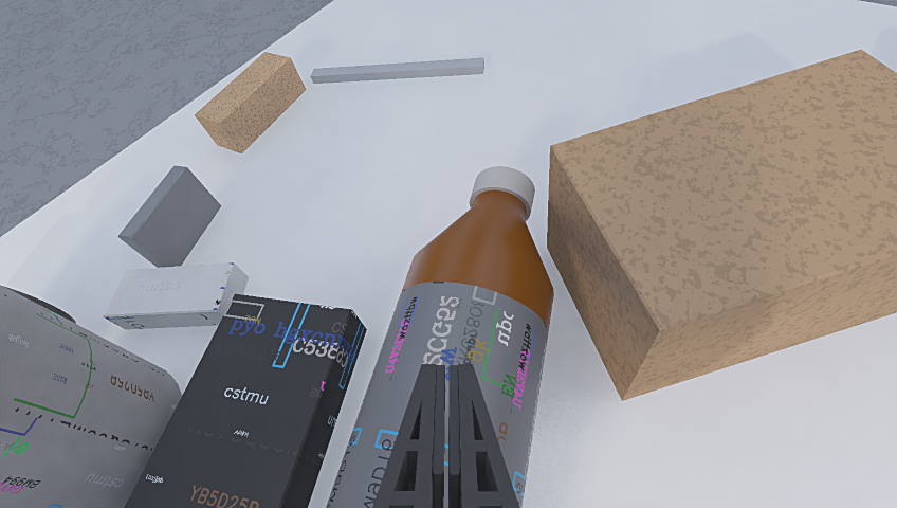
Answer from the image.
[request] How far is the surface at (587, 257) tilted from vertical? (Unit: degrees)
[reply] About 0°
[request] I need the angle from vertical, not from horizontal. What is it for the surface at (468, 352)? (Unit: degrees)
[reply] About 75°
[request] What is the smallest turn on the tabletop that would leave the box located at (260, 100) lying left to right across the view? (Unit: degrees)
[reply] About 61°
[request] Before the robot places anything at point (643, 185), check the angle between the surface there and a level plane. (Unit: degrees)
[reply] About 0°
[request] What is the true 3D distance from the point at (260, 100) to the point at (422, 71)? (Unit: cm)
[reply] About 11.7 centimetres
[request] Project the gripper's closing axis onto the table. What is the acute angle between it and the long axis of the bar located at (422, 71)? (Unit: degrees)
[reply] About 7°
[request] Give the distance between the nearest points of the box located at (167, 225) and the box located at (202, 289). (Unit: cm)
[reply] About 0.5 centimetres
